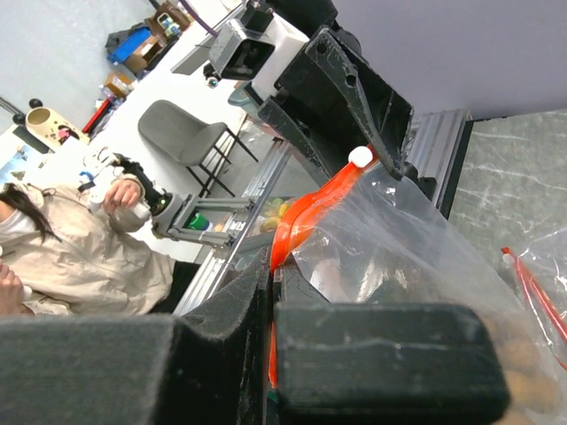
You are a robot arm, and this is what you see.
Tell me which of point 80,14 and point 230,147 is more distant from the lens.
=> Point 230,147
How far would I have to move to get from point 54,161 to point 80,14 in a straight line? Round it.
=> Roughly 1.1 m
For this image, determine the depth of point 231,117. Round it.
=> Roughly 3.0 m
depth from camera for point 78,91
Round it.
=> Roughly 2.4 m
